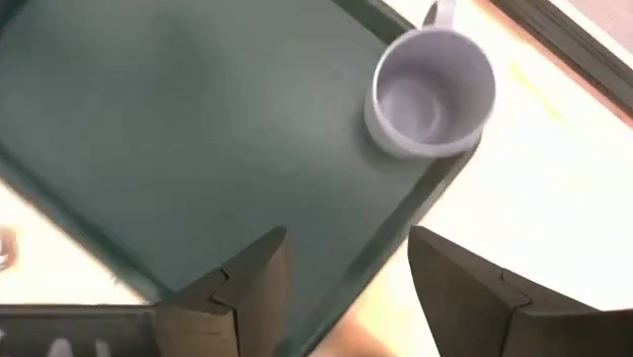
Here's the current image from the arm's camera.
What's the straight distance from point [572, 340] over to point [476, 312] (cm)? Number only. 2.3
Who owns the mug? I can't tell from the photo who owns the mug.
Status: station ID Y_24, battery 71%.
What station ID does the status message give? Y_24
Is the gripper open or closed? It is open.
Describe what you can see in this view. A pale lavender mug sits at the corner of a dark, greenish-grey tray with a raised rim. The tray rests on a light, brightly lit surface, and two dark gripper fingers reach in from the bottom of the view.
